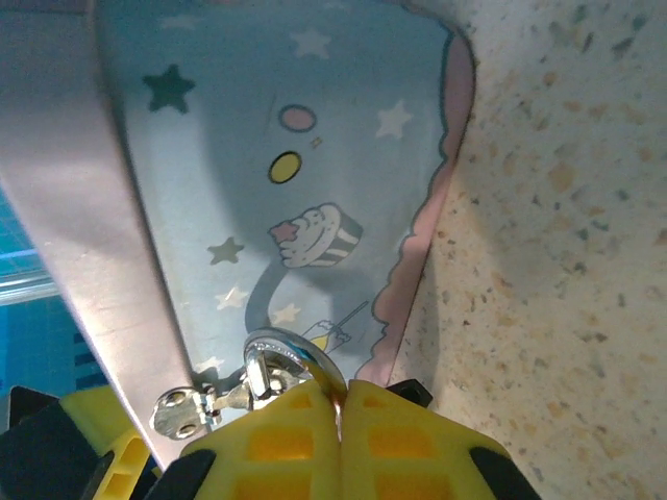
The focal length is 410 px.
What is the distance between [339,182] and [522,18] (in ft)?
0.125

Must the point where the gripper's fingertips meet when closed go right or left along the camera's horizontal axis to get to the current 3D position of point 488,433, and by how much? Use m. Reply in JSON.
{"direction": "right", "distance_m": 0.033}

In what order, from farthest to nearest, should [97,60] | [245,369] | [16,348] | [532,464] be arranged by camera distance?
[16,348] > [245,369] > [532,464] > [97,60]

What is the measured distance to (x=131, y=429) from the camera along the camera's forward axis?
155 millimetres

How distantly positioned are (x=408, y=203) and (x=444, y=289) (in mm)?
24

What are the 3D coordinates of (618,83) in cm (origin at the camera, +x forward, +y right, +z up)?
(5.0, 3.5, 2.1)

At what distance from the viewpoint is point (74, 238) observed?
61 mm

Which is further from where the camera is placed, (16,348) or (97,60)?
(16,348)

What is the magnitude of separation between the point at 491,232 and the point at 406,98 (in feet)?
0.097

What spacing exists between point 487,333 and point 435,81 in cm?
5.0

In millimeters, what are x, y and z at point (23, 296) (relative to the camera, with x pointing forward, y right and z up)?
(762, -588, -80)

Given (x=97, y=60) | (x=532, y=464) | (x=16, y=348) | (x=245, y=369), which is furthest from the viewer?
(x=16, y=348)

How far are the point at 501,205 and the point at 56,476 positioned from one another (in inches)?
6.67

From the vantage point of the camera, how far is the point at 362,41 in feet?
0.222

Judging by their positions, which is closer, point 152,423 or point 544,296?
point 544,296

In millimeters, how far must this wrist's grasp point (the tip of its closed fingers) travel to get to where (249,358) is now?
24

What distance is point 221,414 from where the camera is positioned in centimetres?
10.9

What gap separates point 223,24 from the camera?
0.060 meters

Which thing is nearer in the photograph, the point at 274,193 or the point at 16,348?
the point at 274,193

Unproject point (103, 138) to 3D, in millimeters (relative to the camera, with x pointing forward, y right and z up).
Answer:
(55, -32, 16)

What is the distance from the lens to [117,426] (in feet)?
0.502

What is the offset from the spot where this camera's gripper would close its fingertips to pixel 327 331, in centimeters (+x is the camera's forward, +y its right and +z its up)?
(1.3, -0.3, 1.4)

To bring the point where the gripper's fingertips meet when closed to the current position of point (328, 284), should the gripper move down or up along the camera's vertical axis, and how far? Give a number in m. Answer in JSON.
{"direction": "up", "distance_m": 0.028}

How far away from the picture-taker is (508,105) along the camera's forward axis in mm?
67

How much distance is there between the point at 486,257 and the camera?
80 millimetres

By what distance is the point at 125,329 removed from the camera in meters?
0.076
